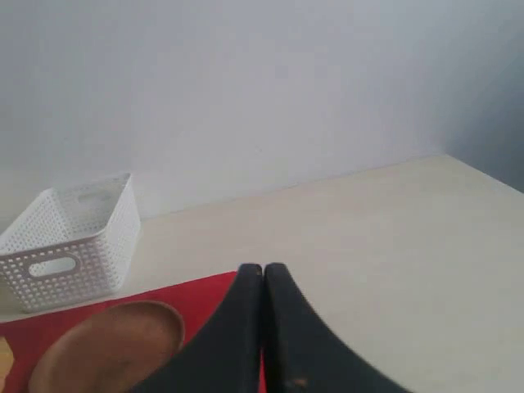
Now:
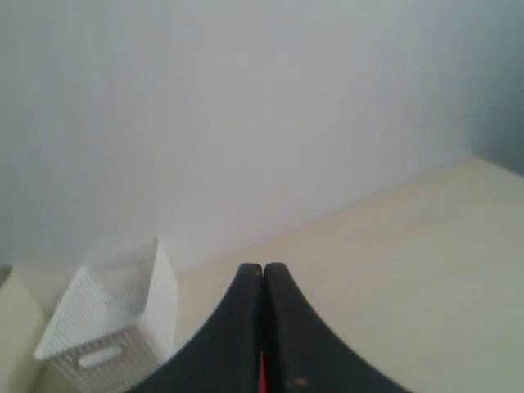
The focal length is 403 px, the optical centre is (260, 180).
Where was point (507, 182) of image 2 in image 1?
[472, 175]
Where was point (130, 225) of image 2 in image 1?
[103, 157]
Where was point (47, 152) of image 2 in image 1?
[32, 65]
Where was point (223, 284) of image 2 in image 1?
[187, 229]
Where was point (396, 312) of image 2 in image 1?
[349, 265]
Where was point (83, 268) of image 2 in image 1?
[48, 193]
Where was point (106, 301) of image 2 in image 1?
[64, 230]
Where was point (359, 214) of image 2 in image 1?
[330, 186]
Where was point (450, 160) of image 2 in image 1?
[423, 152]
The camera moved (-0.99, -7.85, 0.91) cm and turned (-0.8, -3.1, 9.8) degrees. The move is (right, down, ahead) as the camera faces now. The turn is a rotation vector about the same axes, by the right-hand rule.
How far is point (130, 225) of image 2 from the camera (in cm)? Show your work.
Same point in image 1: (103, 157)
Lens distortion: small
Without the rotation = (103, 157) rotated by (0.8, 3.1, -9.8) degrees = (125, 177)
Disparity in y = 177 - 225 = -48 px
Pixels from centre = 177 - 180 = -3 px
Depth = (focal length * move down - pixels from centre * move ahead) / disparity = (403 * (-7.85) - (-3) * 0.91) / (-48) = (-3163.55 - (-2.73)) / (-48) = -3160.82 / (-48) = 65.9 cm
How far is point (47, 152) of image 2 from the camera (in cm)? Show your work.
Same point in image 1: (32, 65)
Lens distortion: small
Without the rotation = (32, 65) rotated by (0.8, 3.1, -9.8) degrees = (43, 100)
Disparity in y = 100 - 152 = -52 px
Pixels from centre = 100 - 180 = -80 px
Depth = (focal length * move down - pixels from centre * move ahead) / disparity = (403 * (-7.85) - (-80) * 0.91) / (-52) = (-3163.55 - (-72.8)) / (-52) = -3090.75 / (-52) = 59.4 cm
